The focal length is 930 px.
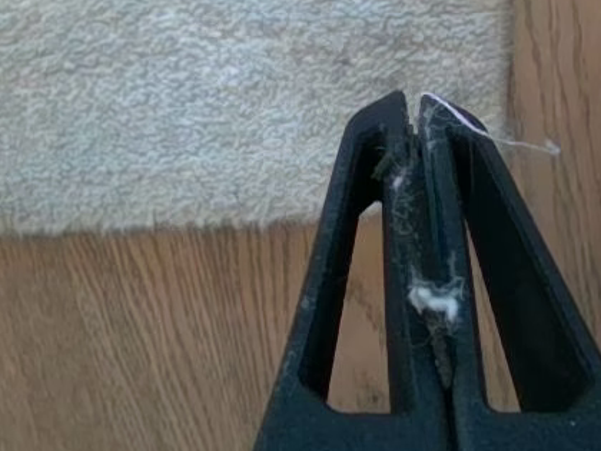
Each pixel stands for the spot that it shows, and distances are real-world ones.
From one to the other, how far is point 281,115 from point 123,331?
6.64 inches

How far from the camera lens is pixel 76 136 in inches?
17.74

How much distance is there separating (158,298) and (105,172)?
86 millimetres

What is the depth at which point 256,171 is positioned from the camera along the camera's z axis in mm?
439

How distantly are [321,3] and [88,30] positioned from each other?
0.364 feet

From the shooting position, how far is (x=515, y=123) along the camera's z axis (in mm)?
449

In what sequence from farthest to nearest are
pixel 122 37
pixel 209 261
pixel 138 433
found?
pixel 138 433 > pixel 209 261 > pixel 122 37

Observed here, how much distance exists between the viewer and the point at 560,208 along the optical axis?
0.467 m

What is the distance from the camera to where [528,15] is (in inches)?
16.69

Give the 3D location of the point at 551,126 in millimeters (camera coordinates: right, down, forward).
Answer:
(123, -48, 448)

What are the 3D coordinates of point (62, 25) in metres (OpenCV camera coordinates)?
(-0.112, -0.094, 0.429)

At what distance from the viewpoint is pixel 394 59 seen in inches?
16.33

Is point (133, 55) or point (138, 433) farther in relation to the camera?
point (138, 433)

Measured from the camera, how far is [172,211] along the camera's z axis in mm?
454

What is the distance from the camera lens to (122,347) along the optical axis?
1.720ft

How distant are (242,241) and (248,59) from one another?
0.107m

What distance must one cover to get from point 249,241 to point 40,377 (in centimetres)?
15.5

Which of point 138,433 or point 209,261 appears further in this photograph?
point 138,433

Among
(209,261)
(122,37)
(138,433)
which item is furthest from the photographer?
(138,433)

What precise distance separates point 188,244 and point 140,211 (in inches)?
1.59

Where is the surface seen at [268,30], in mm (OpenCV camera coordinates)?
(-15, -88, 415)

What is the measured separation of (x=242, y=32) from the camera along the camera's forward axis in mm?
417
